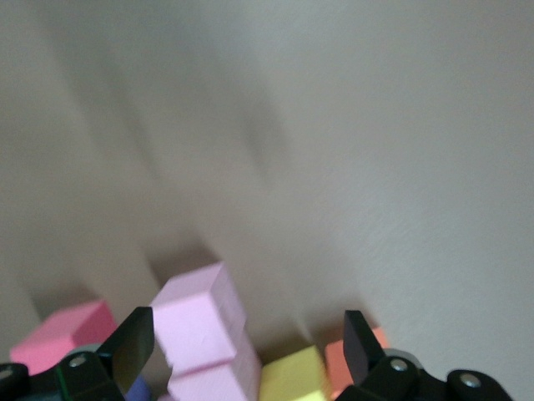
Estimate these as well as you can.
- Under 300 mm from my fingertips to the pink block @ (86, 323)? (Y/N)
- Y
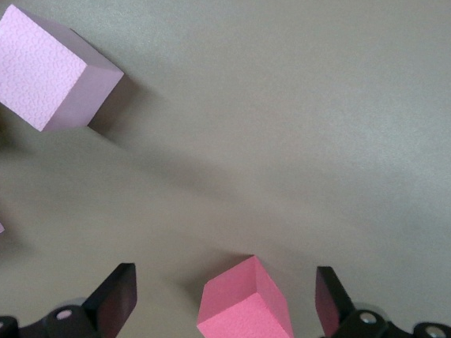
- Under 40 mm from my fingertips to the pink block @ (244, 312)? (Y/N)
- N
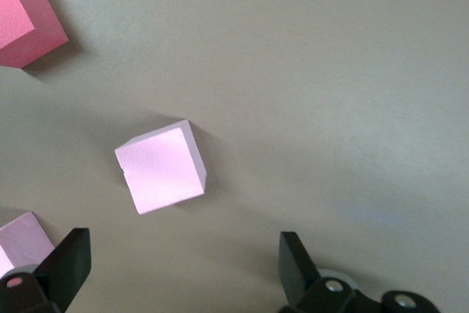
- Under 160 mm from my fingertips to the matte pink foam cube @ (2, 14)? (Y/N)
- N
